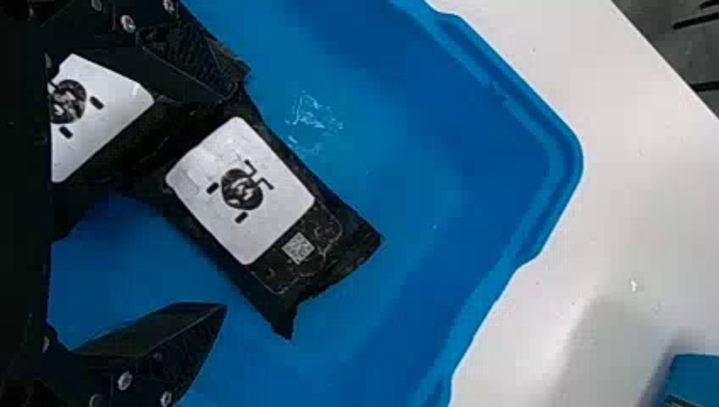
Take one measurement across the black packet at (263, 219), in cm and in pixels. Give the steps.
True size ≈ 13.8 cm
Endpoints: (163, 121), (332, 286)
Size in the image = √((332 - 163)² + (286 - 121)²) = 236 px
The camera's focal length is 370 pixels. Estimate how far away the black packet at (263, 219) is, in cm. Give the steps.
Depth = focal length × true size / size in the image = 370 × 13.8 / 236 = 21.6 cm
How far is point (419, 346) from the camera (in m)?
0.21
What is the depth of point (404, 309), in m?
0.24
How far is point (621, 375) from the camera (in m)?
0.31
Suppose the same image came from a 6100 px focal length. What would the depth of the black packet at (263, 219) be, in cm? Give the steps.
Depth = focal length × true size / size in the image = 6100 × 13.8 / 236 = 356.7 cm
